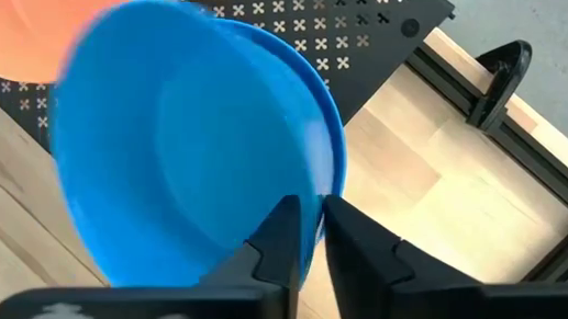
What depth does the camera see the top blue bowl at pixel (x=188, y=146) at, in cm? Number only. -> 16.5
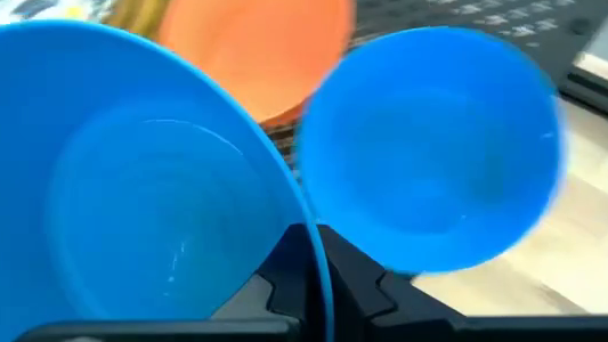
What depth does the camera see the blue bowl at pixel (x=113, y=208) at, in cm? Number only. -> 13.4
